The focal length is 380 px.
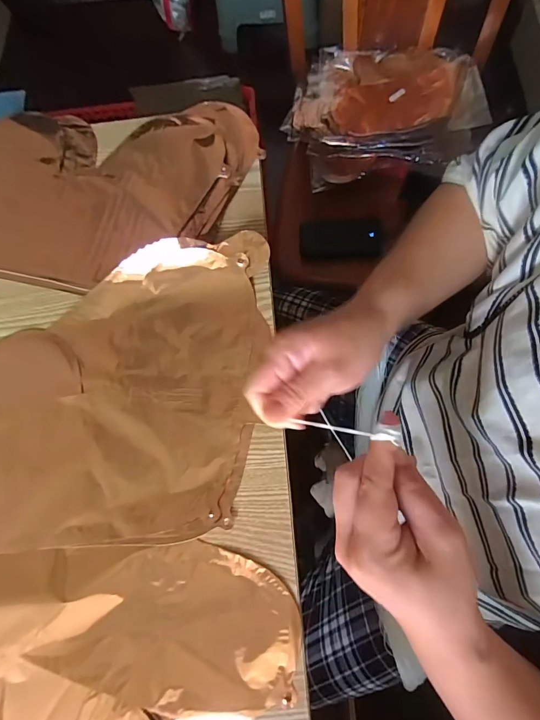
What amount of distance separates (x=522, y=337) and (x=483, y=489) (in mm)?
123

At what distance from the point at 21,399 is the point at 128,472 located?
12.4 centimetres

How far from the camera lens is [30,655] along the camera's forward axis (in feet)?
0.991

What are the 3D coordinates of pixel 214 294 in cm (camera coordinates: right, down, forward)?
(-4.8, -5.9, 37.8)

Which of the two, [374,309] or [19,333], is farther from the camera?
[19,333]

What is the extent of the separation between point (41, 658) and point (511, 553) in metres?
0.367

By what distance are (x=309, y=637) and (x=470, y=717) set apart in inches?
13.19

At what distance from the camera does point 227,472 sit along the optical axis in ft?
1.066

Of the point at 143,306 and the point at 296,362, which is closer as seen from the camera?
the point at 296,362

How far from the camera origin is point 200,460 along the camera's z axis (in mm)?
333

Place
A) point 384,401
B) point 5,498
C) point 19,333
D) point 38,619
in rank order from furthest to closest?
point 384,401, point 19,333, point 5,498, point 38,619

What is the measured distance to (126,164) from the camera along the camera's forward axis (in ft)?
1.483

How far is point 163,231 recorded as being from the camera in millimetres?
418

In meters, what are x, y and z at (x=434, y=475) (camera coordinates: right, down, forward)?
(0.165, 0.116, 0.347)

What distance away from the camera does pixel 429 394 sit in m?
0.350

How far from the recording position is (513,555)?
0.801 ft

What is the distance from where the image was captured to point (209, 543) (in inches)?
12.16

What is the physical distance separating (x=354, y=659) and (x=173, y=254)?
518 millimetres

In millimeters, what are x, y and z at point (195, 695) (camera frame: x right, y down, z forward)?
(-54, 257, 279)

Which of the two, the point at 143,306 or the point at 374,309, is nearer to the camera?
the point at 374,309

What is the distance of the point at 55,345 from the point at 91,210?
154mm

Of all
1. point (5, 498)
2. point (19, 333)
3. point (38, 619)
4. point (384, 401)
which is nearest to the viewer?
point (38, 619)

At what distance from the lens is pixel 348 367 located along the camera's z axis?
245 mm
